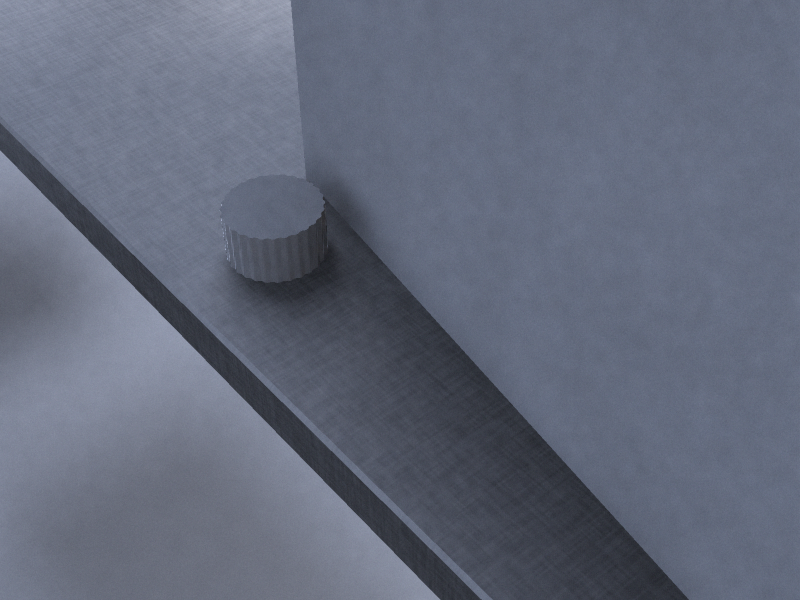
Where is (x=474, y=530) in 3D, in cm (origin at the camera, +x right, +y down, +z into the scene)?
(2.7, 8.3, 41.2)

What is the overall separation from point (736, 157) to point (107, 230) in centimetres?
34.1

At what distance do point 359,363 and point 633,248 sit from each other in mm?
163

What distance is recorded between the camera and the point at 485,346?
1.501 feet

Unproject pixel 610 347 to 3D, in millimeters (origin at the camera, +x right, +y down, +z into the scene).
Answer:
(69, 16, 374)

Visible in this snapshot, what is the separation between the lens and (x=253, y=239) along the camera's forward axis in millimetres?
495

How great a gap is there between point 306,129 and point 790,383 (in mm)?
302

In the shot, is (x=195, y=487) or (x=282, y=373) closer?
(x=282, y=373)

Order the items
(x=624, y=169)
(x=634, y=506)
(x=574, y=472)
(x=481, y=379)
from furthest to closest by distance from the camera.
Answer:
(x=481, y=379)
(x=574, y=472)
(x=634, y=506)
(x=624, y=169)

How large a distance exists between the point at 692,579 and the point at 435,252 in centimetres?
16.4

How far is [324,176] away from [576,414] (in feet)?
0.639

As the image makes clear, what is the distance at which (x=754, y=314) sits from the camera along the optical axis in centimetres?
30.3

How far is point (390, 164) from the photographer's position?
47.3cm

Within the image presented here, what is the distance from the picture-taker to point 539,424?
441mm

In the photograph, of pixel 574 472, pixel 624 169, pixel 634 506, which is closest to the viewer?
pixel 624 169

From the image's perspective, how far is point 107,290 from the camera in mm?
1509

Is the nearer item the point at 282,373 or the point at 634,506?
the point at 634,506

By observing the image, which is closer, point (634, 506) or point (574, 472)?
point (634, 506)

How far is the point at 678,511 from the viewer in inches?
14.74

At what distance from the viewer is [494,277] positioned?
1.405 ft

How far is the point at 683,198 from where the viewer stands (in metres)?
0.312

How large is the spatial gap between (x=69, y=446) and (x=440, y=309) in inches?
36.86

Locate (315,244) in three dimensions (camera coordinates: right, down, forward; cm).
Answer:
(-3.8, -2.5, 50.8)
